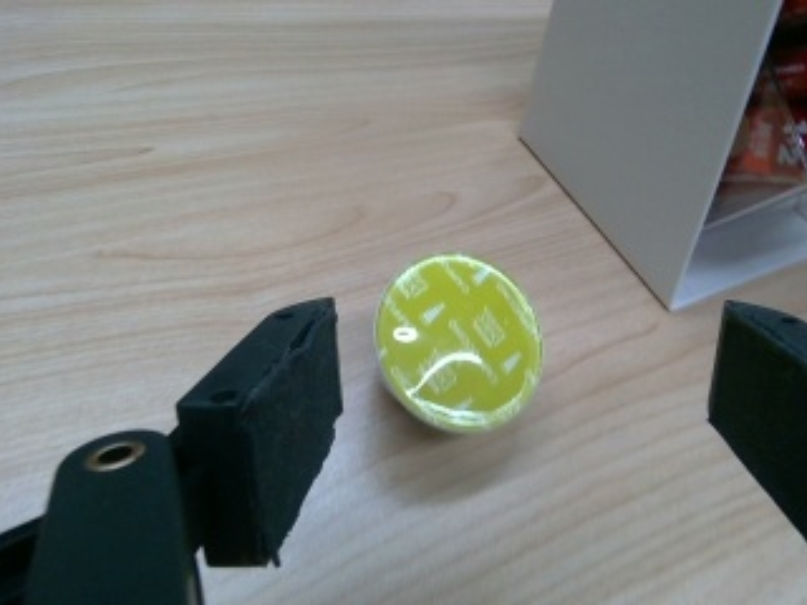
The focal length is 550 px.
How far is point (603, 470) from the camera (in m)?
0.178
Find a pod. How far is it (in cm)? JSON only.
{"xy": [460, 341], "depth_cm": 15.3}
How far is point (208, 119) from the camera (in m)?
0.250
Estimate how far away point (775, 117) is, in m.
0.172
